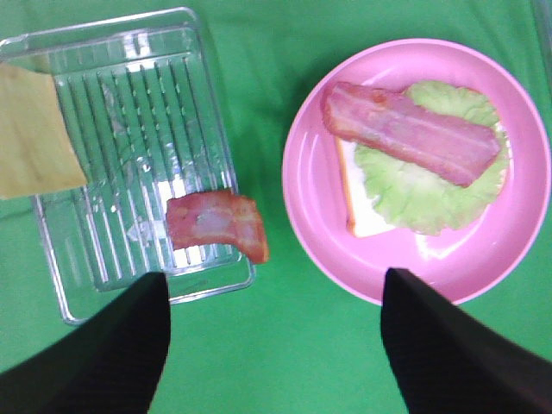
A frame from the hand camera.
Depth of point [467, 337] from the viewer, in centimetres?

~8.2 centimetres

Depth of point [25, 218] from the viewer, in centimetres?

~32.8 centimetres

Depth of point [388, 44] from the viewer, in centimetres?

~31.1 centimetres

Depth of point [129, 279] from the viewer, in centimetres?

~33.9 centimetres

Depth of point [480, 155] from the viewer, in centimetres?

~32.4 centimetres

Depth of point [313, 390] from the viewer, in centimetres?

~36.1 centimetres

